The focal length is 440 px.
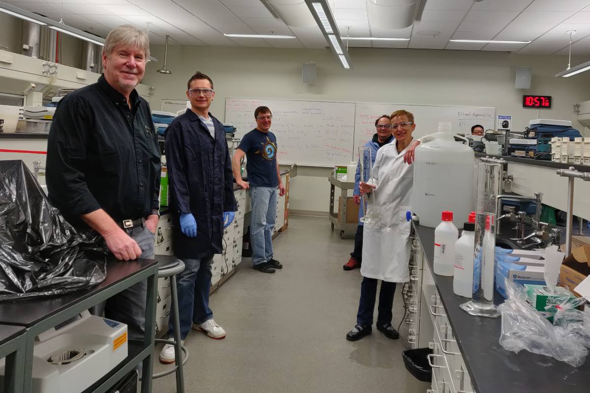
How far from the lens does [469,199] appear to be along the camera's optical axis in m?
2.21

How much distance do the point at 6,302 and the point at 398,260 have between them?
1871mm

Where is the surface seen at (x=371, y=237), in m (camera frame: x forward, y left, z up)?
(2.52, -0.44, -0.23)

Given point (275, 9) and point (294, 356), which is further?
point (275, 9)

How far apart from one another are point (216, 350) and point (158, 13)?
4383 mm

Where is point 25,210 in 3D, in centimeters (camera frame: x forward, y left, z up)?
(118, 72, -4)

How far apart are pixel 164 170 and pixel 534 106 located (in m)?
6.08

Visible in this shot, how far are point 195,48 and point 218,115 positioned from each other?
116 cm

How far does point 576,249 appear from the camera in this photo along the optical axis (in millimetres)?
1222

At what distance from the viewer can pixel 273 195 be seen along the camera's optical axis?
4.14m

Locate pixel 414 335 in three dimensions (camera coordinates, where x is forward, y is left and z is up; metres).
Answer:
(2.31, -0.63, -0.73)

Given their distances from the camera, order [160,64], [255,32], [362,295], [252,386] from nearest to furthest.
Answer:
[252,386]
[362,295]
[255,32]
[160,64]

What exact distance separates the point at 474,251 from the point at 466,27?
194 inches

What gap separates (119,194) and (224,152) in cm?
103

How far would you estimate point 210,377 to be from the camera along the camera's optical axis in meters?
2.18

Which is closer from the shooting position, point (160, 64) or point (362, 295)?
point (362, 295)

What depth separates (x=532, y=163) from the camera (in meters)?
2.60

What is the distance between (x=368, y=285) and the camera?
2.56m

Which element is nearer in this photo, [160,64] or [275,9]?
[275,9]

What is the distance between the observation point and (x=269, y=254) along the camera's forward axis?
4.11m

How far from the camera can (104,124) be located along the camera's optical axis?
4.98ft

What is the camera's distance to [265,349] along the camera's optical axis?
251cm

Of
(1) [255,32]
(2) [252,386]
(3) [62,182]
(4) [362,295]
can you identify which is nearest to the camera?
(3) [62,182]
